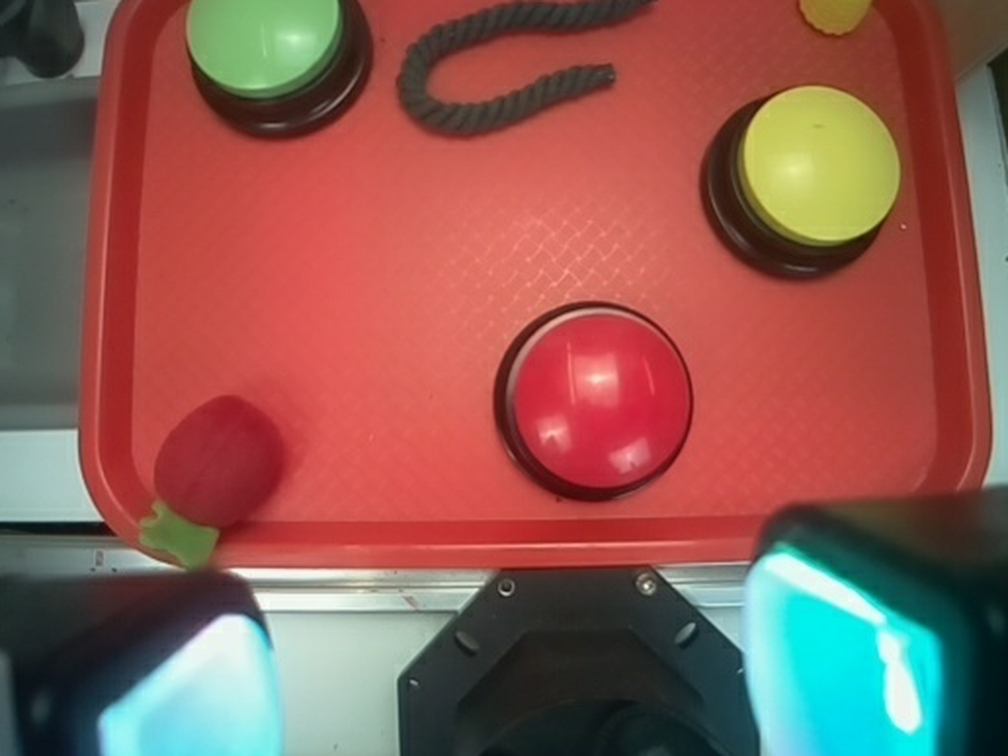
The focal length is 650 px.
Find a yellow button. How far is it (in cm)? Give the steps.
Location: (817, 157)
Endpoints: (819, 86), (819, 245)
Size in pixels = 245 − 86 = 159 px
True size ≈ 7.0 cm
Distance = focal length × true size / size in pixels = 650 × 7.0 / 159 = 28.6 cm
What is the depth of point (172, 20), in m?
0.306
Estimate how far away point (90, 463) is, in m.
0.275
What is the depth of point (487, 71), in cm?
30.7
